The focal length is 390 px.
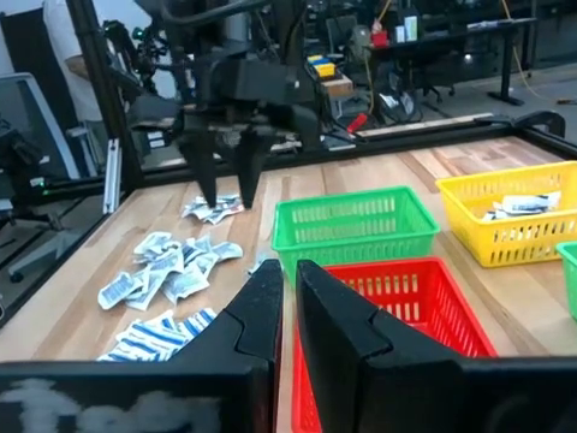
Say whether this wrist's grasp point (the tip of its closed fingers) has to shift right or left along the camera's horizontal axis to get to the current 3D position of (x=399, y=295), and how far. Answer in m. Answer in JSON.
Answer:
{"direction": "right", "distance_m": 0.087}

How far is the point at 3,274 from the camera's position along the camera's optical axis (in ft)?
7.147

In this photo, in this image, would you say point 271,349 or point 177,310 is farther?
point 177,310

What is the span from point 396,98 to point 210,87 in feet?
11.104

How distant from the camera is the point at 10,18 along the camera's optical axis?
2.694 meters

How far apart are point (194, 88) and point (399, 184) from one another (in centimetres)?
36.4

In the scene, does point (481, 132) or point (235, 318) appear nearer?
point (235, 318)

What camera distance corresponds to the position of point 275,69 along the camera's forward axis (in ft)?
1.076

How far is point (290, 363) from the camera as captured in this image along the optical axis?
0.310m

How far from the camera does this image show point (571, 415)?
0.036m

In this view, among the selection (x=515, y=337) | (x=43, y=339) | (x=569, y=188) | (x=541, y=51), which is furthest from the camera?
(x=541, y=51)

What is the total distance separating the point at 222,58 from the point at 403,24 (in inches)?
140.24

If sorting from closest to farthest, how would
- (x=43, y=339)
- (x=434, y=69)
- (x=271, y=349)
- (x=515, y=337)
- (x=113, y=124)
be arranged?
(x=271, y=349) → (x=515, y=337) → (x=43, y=339) → (x=113, y=124) → (x=434, y=69)

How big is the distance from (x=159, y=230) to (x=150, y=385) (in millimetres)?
570

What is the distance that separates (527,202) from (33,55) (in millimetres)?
3385

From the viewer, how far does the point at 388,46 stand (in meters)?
3.414

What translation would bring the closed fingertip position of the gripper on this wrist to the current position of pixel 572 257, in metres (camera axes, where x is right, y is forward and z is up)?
(0.201, 0.184, -0.011)

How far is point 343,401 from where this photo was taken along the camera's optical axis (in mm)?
72

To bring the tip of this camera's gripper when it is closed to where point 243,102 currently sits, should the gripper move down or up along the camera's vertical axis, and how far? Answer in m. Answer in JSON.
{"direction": "up", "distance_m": 0.124}

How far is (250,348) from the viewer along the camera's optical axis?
0.061 m

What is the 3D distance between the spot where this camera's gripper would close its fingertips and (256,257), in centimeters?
35.7

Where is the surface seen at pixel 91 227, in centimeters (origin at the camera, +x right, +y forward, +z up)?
(-32.7, 62.3, -1.9)

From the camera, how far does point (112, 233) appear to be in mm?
582

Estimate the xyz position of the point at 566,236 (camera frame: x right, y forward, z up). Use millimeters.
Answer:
(249, 367, -18)

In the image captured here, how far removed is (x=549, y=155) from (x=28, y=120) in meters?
2.002

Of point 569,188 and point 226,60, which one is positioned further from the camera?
point 569,188

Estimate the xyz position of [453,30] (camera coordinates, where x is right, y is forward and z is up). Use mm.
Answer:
(1447, 3530, 1637)
